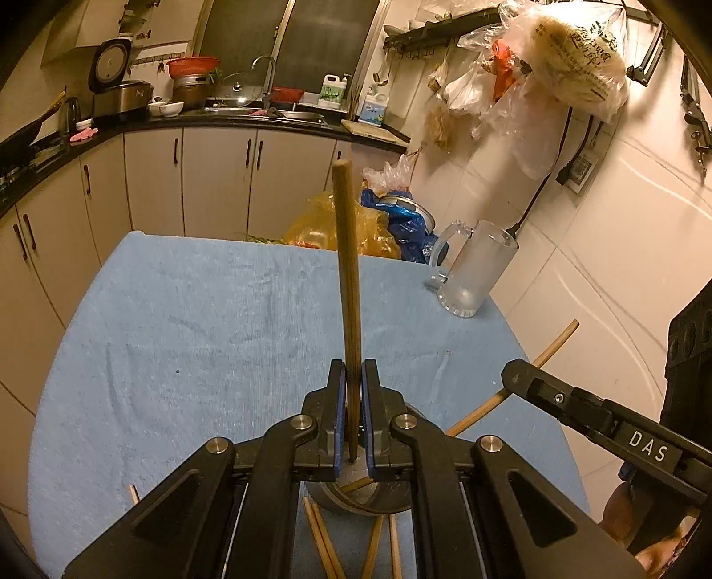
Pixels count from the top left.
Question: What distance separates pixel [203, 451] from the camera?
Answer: The depth is 6.2 cm.

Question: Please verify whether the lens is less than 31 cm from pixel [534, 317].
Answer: no

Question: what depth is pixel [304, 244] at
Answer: 74.5 cm, roughly.

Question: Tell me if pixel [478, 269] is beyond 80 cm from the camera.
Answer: no

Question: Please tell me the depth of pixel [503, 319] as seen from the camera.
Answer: Roughly 47.7 cm from the viewpoint.

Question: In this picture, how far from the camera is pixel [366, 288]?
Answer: The camera is 42.4 cm from pixel [366, 288].

